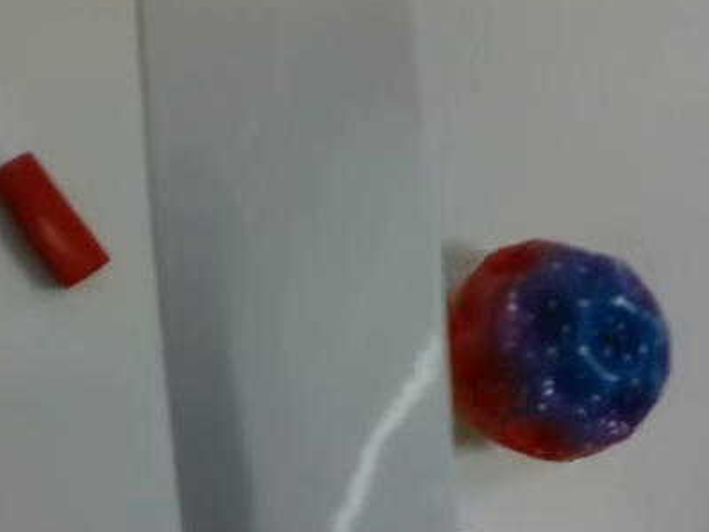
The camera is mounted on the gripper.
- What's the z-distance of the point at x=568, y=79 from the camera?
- I'd say 38.5 centimeters.
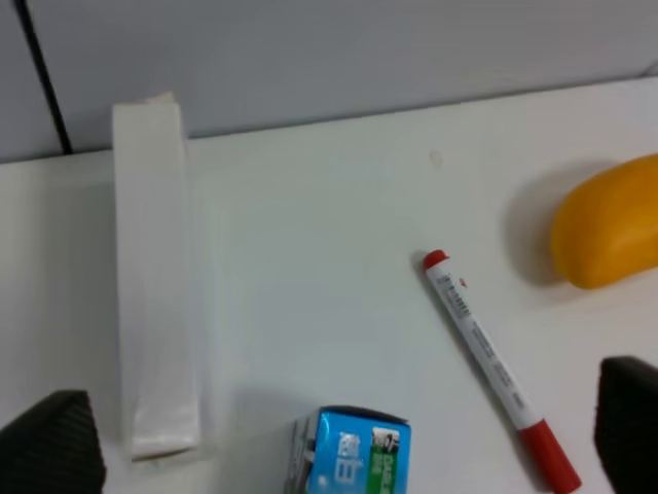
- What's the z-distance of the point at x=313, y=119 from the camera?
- I'd say 36.4 centimeters.
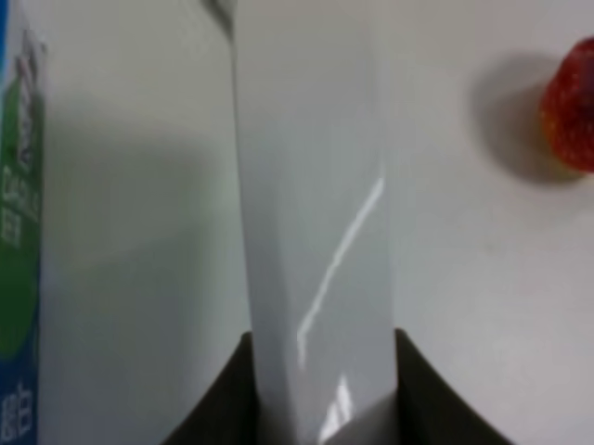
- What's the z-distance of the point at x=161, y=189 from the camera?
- I'd say 22.3 centimeters.
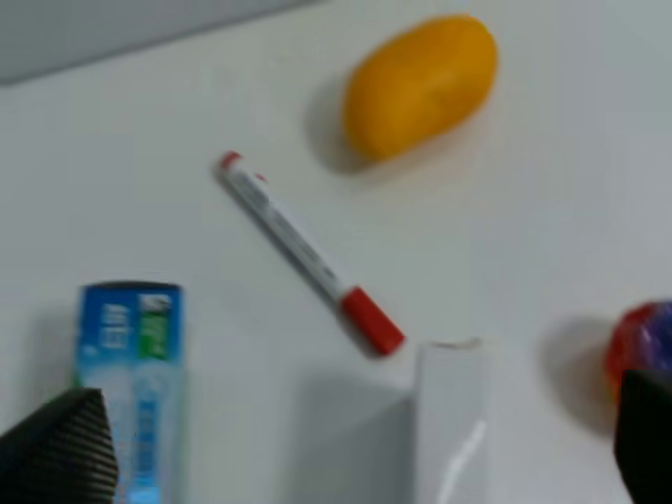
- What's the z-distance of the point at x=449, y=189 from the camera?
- I'd say 38.6 centimeters.
